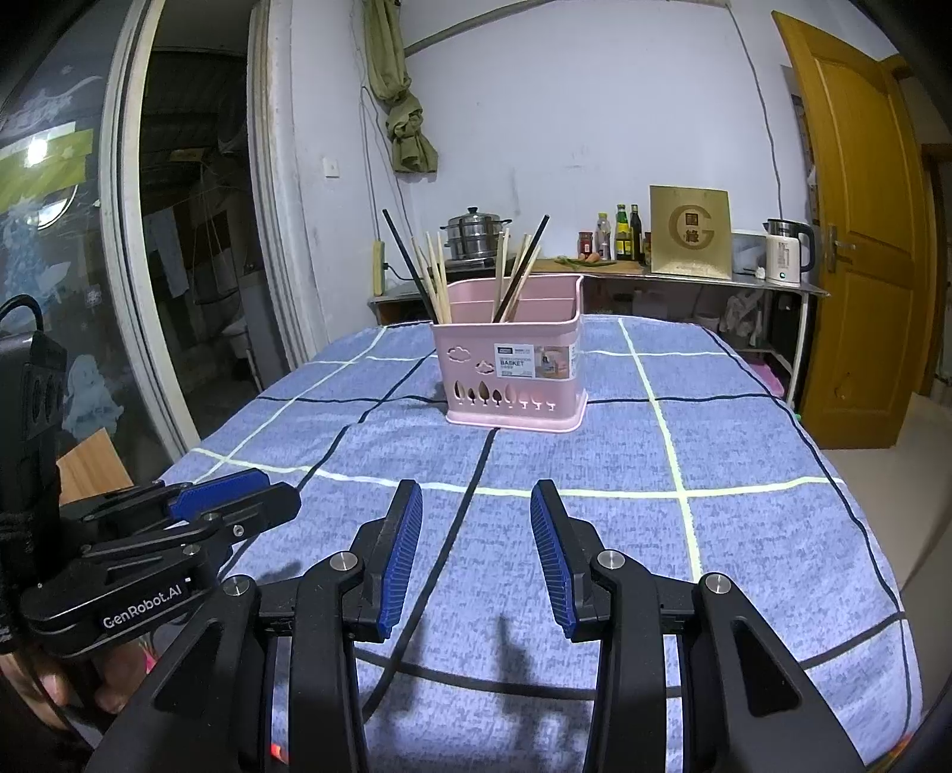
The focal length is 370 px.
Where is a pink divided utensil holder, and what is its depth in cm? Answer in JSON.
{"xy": [513, 374], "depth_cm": 34.9}
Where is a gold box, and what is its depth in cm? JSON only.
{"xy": [692, 242], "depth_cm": 98.4}
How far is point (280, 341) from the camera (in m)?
1.706
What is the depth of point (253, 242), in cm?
231.8
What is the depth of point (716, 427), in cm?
30.5
